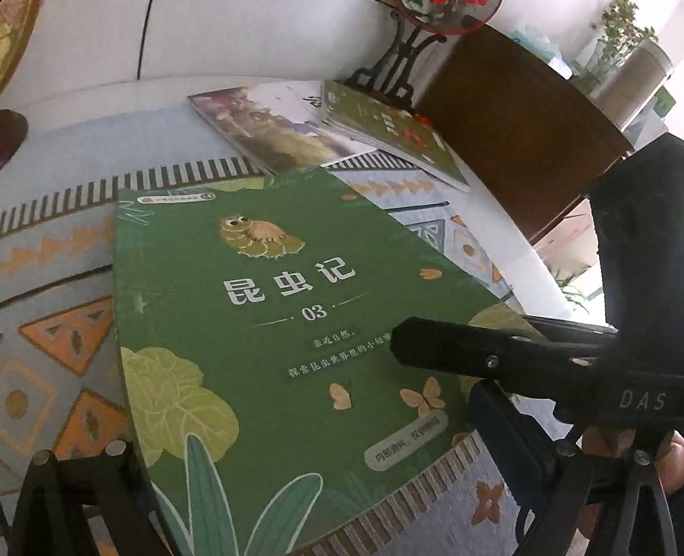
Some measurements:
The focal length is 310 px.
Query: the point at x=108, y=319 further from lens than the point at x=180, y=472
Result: yes
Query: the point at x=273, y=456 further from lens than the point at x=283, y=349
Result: no
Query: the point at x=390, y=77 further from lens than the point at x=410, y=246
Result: yes
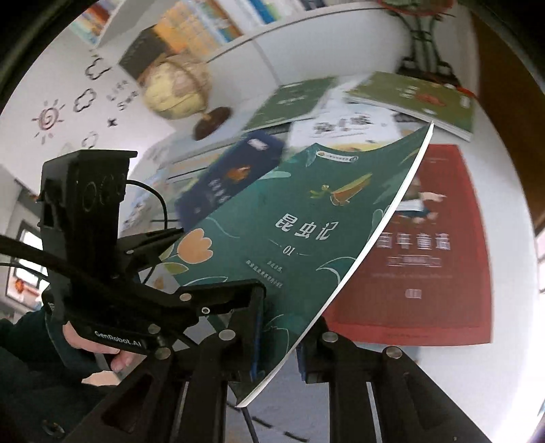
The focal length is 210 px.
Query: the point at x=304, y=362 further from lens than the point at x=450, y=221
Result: no
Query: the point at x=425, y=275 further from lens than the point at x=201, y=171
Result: no
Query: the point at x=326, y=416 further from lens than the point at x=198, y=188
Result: no
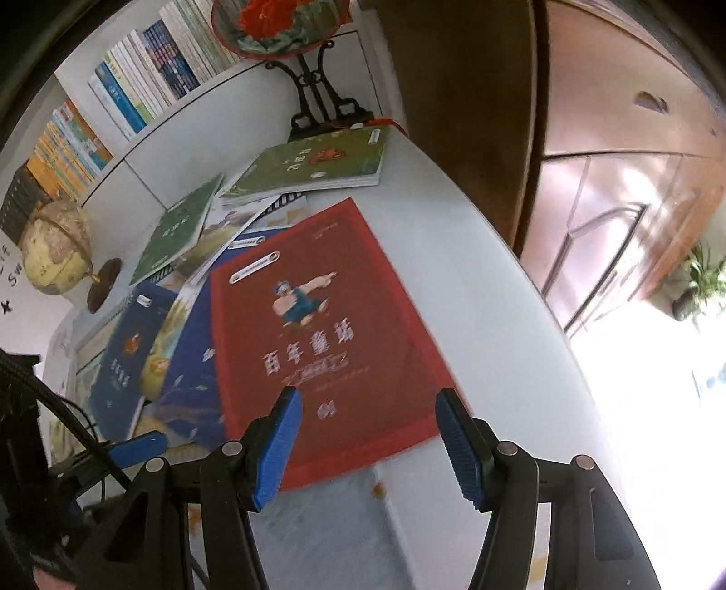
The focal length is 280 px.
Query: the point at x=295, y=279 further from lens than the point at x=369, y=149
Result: no
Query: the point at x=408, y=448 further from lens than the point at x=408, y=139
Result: no
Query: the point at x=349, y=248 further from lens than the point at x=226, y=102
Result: no
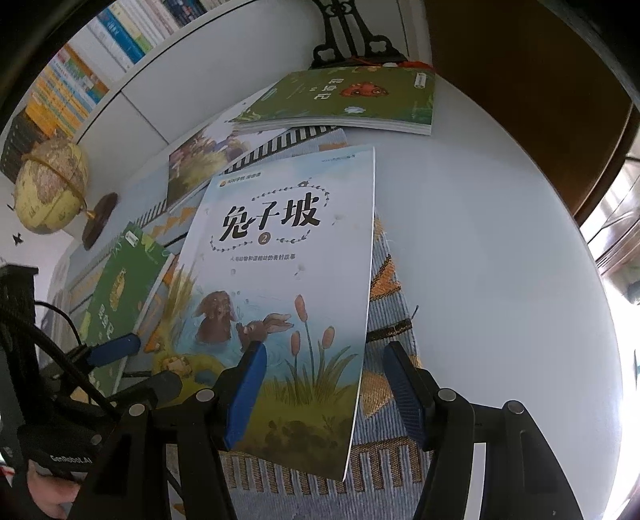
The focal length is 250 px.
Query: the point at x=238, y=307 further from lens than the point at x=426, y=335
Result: yes
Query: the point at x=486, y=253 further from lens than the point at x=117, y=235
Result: no
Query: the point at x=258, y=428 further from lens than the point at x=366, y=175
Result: no
